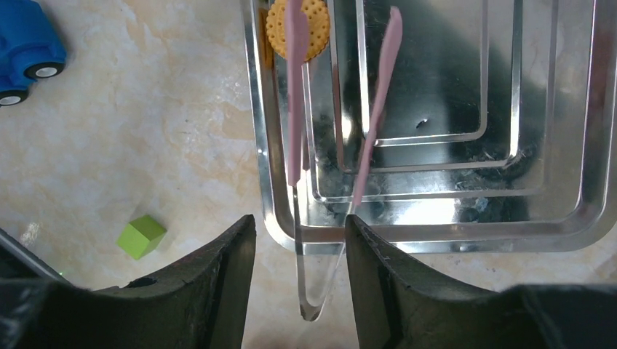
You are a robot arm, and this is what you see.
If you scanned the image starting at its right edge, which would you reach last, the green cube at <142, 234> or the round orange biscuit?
The green cube
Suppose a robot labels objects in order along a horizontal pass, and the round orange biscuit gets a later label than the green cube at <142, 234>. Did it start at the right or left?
Left
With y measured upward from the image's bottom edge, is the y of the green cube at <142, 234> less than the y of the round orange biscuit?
Yes
